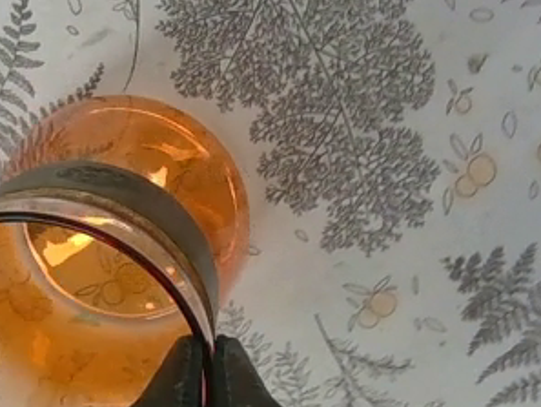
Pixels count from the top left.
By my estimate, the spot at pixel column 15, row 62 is 24.7 centimeters from the camera.
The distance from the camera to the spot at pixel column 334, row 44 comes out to 25.0 centimeters.
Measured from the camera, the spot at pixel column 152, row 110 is 25.1 centimeters away.
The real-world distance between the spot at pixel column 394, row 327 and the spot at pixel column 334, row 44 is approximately 10.7 centimeters.
